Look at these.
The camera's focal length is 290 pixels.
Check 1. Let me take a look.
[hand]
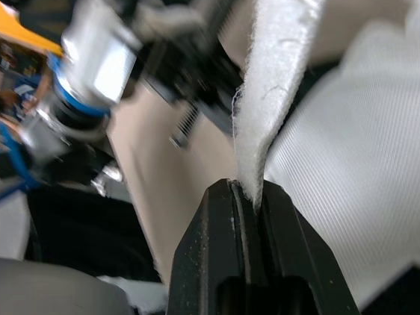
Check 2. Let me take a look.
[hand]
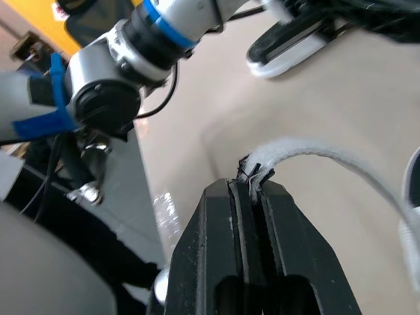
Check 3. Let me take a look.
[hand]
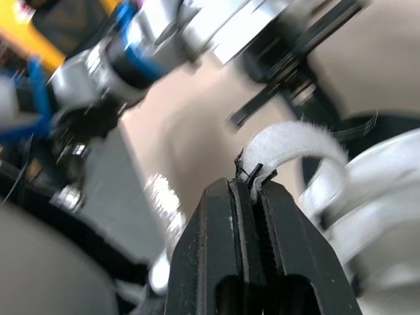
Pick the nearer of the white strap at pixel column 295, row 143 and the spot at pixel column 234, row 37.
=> white strap at pixel column 295, row 143
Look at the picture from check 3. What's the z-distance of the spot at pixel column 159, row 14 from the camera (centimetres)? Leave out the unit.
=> 23.0
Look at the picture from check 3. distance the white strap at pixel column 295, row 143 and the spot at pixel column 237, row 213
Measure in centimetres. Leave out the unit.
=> 3.1
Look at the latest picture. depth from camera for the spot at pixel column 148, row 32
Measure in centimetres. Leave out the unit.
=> 24.4
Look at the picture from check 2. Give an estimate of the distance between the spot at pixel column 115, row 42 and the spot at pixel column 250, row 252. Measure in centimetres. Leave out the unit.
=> 25.2
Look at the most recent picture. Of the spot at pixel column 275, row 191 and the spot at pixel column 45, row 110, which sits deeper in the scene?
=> spot at pixel column 45, row 110
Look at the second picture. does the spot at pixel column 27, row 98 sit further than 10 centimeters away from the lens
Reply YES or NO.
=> YES
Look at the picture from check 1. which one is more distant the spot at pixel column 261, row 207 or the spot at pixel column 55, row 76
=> spot at pixel column 55, row 76
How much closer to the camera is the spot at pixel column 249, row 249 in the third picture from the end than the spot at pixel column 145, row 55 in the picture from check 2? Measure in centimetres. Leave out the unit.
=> 19.7
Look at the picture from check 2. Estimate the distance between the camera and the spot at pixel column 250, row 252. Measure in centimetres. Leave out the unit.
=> 6.2
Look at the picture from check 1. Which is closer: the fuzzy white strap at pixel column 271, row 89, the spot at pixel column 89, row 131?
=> fuzzy white strap at pixel column 271, row 89
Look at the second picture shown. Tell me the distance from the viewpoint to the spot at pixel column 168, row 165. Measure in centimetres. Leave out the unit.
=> 38.7
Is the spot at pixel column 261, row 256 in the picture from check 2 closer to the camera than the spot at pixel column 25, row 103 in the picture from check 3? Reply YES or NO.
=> YES
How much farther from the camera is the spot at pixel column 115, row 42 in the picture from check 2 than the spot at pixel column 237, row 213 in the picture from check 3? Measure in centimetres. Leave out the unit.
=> 19.2
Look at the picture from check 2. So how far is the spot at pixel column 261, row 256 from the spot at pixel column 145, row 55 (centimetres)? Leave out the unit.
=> 23.6
